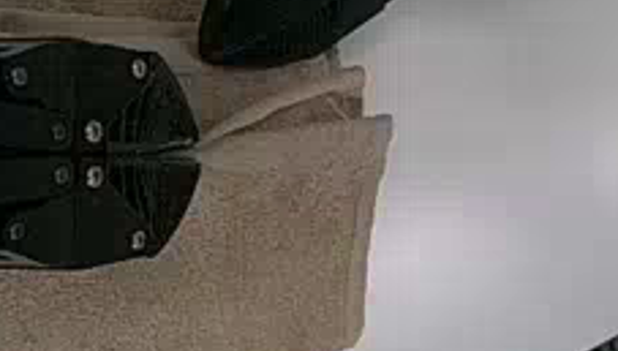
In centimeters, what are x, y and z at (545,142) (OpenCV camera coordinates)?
(18.1, -2.5, 43.2)

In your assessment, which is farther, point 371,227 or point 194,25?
point 371,227

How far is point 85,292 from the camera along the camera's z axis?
28.3cm

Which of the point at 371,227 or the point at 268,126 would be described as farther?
the point at 371,227

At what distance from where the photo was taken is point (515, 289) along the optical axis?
477mm

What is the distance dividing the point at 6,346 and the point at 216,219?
0.100 meters

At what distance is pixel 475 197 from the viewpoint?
0.417 meters

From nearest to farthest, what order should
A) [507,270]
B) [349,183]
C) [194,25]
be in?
1. [194,25]
2. [349,183]
3. [507,270]

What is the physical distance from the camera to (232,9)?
244 mm

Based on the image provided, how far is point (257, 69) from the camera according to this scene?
0.913ft

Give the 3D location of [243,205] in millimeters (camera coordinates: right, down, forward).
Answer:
(-31, 15, 302)

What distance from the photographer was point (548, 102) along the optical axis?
418mm

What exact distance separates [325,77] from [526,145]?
19.7 cm

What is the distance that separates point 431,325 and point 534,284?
11.1 cm

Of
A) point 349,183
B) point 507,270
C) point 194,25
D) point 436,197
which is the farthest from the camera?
point 507,270

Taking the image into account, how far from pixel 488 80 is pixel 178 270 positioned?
23.0cm

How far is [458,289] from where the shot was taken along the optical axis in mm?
444

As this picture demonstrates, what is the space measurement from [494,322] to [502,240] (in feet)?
0.252

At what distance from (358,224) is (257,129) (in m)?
0.092

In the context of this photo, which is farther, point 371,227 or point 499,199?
point 499,199

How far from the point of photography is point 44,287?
0.273m

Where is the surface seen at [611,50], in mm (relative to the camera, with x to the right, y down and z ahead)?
(237, -98, 431)

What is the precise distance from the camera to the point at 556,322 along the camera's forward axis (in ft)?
1.711
